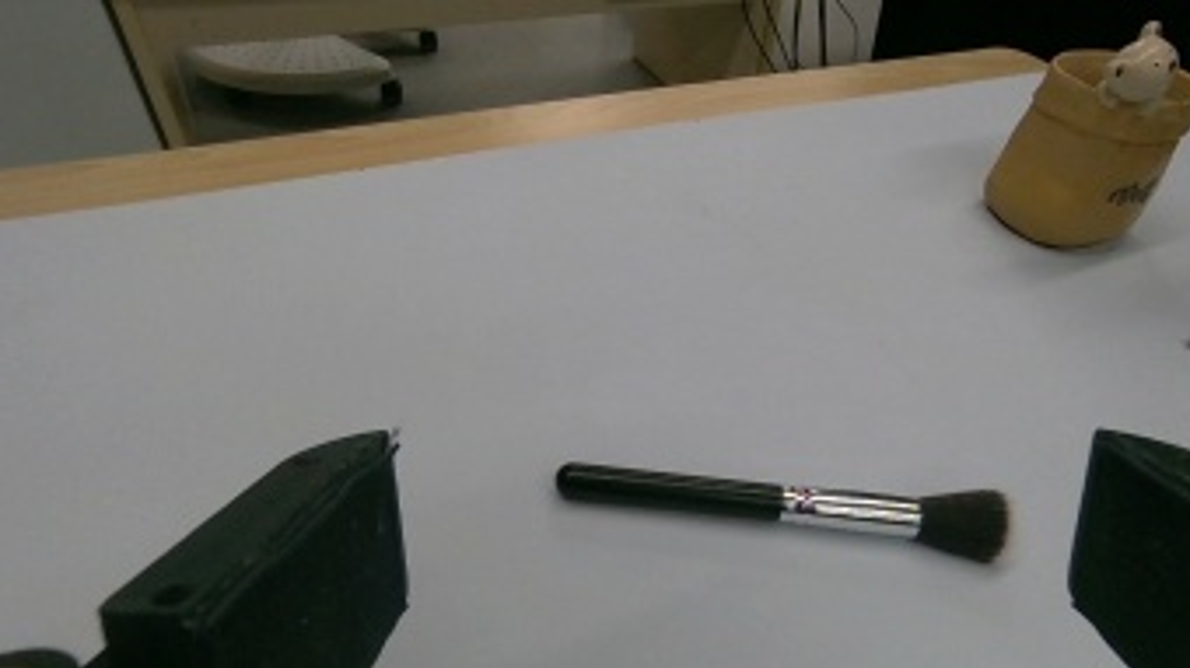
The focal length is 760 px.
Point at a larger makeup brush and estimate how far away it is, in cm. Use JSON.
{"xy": [953, 522], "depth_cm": 24.3}
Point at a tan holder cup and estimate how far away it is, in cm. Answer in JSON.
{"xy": [1086, 148], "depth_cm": 36.2}
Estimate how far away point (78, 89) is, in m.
1.122
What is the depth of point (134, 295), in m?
0.305
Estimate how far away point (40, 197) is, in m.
0.380
